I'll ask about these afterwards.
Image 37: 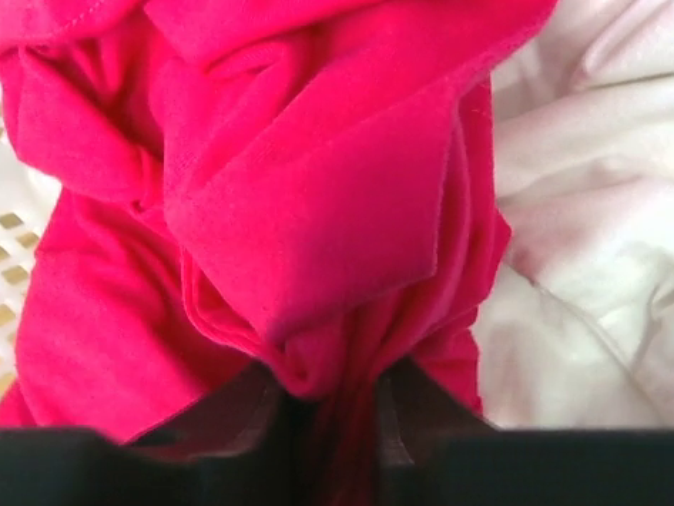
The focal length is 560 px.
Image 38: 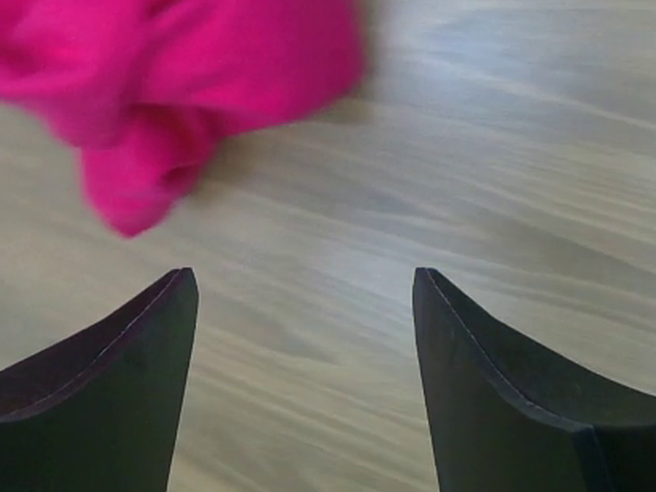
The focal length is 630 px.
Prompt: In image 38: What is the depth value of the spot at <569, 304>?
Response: Approx. 0.242 m

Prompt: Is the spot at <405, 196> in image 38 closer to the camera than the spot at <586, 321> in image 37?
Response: Nope

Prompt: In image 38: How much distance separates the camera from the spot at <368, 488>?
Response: Approx. 0.303 m

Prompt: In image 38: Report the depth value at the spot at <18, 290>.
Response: Approx. 0.391 m

